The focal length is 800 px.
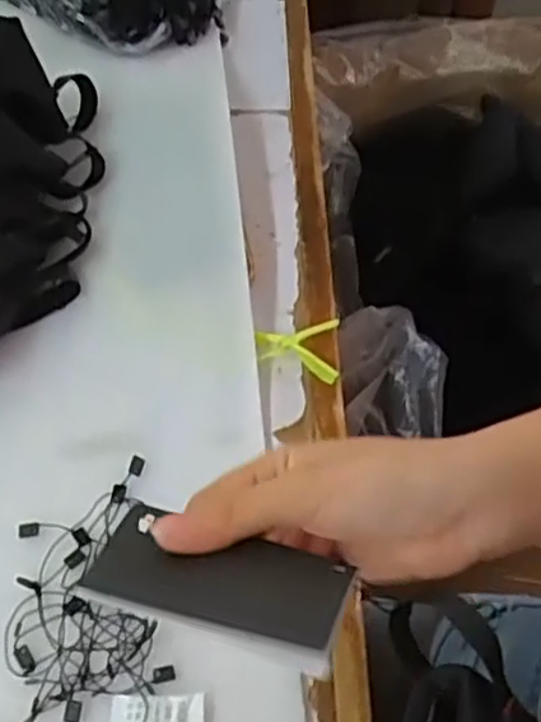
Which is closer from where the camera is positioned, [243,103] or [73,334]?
[73,334]

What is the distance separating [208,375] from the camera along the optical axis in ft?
1.507

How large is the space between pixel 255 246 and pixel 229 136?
0.093 meters

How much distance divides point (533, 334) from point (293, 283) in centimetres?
53.4

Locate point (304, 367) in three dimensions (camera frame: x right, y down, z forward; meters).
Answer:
(0.020, 0.004, 0.469)

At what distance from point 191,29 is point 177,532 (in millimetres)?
443

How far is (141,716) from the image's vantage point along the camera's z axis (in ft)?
1.166

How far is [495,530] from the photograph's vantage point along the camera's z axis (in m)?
0.307

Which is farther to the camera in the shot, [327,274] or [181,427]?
[327,274]

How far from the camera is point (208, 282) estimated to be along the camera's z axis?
0.495 meters

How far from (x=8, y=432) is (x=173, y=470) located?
0.095 metres

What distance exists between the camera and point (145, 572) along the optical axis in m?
0.273

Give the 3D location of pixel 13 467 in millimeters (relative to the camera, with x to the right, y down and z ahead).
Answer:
(-139, 58, 425)

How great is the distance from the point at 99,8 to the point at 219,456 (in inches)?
14.05

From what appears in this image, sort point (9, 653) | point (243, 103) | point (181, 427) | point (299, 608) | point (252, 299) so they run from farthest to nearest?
point (243, 103)
point (252, 299)
point (181, 427)
point (9, 653)
point (299, 608)

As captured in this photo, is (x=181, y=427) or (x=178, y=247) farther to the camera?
(x=178, y=247)

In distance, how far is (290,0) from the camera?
0.656m

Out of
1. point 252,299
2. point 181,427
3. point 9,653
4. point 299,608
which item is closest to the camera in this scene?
point 299,608

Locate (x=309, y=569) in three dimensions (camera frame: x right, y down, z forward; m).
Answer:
(0.014, 0.076, 0.286)

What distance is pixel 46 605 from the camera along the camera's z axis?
38.4 cm

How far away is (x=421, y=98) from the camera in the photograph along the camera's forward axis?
0.935m

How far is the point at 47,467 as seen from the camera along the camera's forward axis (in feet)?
1.397

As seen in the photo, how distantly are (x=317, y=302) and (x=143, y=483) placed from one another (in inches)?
6.23
